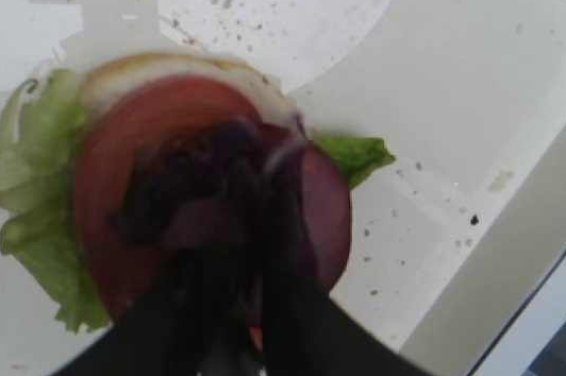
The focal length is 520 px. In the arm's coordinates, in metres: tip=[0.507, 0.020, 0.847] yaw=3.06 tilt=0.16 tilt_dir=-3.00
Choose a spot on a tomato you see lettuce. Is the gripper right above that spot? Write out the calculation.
Tomato you see lettuce: pixel (38, 217)
Going straight down, the gripper lands at: (234, 286)
Gap right in the image ≈ -0.048 m
Gap up in the image ≈ 0.009 m
Image right, in the arm's axes = (cos(yaw), sin(yaw)) = (cos(3.06), sin(3.06)) = (-0.997, 0.082)
Image up, in the arm's axes = (-sin(yaw), cos(yaw)) = (-0.082, -0.997)
Move = gap right × image right + gap up × image up = -0.048 × (-0.997, 0.082) + 0.009 × (-0.082, -0.997) = (0.047, -0.013) m
Goal = tip + move = (0.507, 0.020) + (0.047, -0.013) = (0.554, 0.007) m
Distance to move = √(0.047² + (-0.013)²) = 0.049 m
Lined up (within 0.02 m)? 0.049 ≥ 0.02, so no
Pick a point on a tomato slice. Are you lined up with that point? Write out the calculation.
Tomato slice: pixel (104, 186)
Going straight down, the gripper lands at: (234, 286)
Gap right in the image ≈ -0.030 m
Gap up in the image ≈ 0.019 m
Image right, in the arm's axes = (cos(yaw), sin(yaw)) = (cos(3.06), sin(3.06)) = (-0.997, 0.082)
Image up, in the arm's axes = (-sin(yaw), cos(yaw)) = (-0.082, -0.997)
Move = gap right × image right + gap up × image up = -0.030 × (-0.997, 0.082) + 0.019 × (-0.082, -0.997) = (0.028, -0.021) m
Goal = tip + move = (0.507, 0.020) + (0.028, -0.021) = (0.535, -0.001) m
Distance to move = √(0.028² + (-0.021)²) = 0.035 m
Lined up (within 0.02 m)? 0.035 ≥ 0.02, so no
